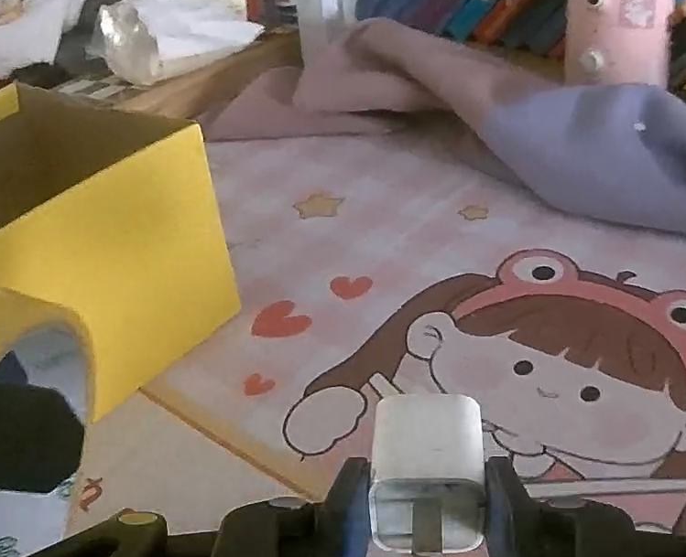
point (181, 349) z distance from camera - 37.3 cm
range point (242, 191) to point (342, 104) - 11.0 cm
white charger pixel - (426, 481)
